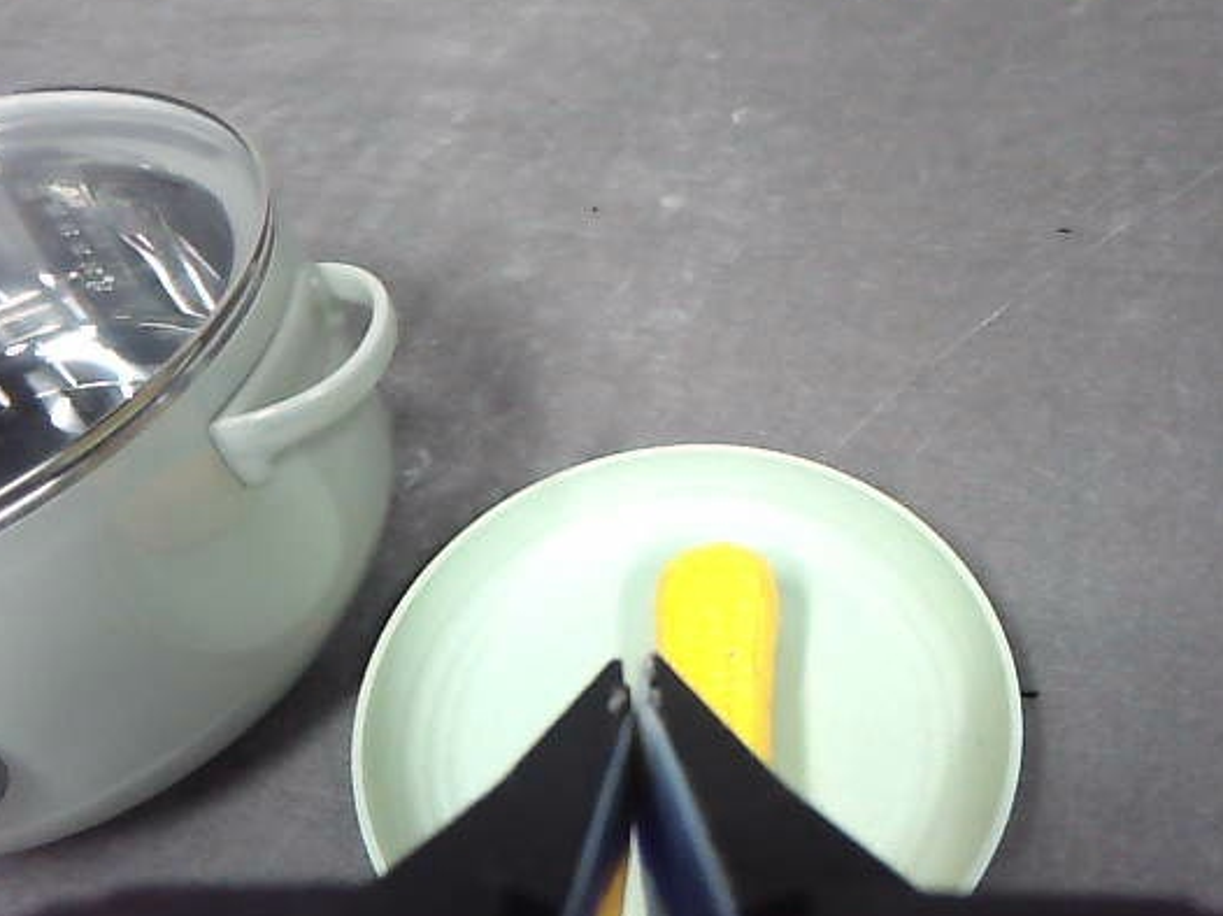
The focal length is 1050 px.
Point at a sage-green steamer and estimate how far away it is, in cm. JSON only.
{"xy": [175, 556], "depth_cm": 28.4}
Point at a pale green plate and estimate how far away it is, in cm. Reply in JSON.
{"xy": [480, 626], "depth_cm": 36.7}
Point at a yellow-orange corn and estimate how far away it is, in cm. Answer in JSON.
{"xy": [719, 631], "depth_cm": 31.5}
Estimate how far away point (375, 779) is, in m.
0.32
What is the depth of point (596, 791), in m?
0.10
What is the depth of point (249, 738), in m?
0.36
